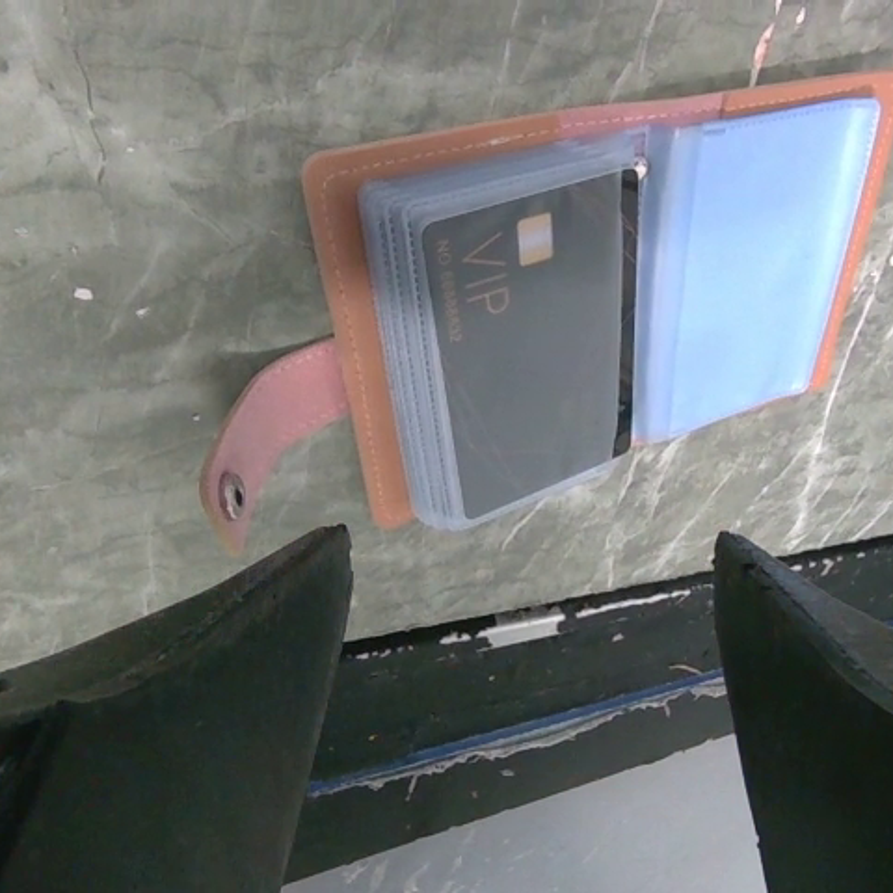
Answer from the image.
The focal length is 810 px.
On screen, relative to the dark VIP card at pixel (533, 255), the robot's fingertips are lower.
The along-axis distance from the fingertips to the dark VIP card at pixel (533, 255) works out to 6.7 centimetres.
